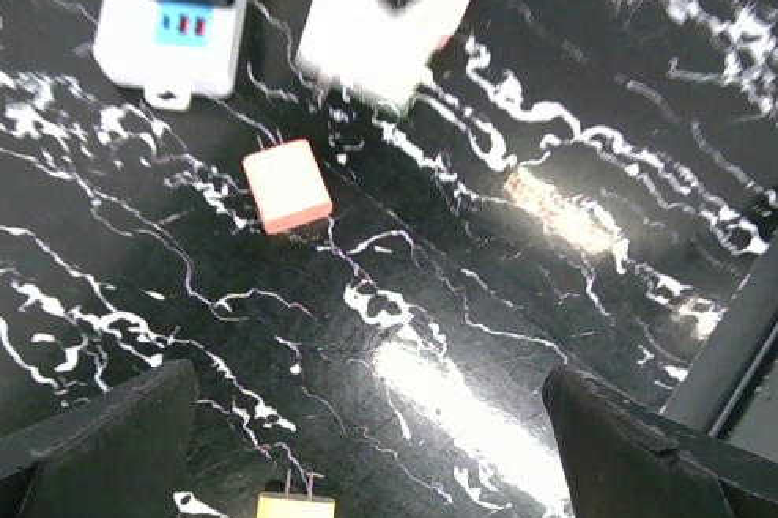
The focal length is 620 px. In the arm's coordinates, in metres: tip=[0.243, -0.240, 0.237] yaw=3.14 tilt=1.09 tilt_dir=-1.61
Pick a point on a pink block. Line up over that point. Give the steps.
Pink block: at (285, 180)
Where the gripper would land: (347, 420)
Error right in the image ≈ -0.039 m
Error up in the image ≈ 0.137 m
Image right, in the arm's axes = (cos(yaw), sin(yaw)) = (cos(3.14), sin(3.14)) = (-1.000, 0.002)
Image up, in the arm's axes = (-sin(yaw), cos(yaw)) = (-0.002, -1.000)
Move = error right × image right + error up × image up = -0.039 × (-1.000, 0.002) + 0.137 × (-0.002, -1.000) = (0.039, -0.137) m
New position = tip + move = (0.243, -0.240) + (0.039, -0.137) = (0.282, -0.377) m
Length of the move = √(0.039² + (-0.137)²) = 0.142 m
Lined up already (within 0.02 m)? 0.142 ≥ 0.02, so no
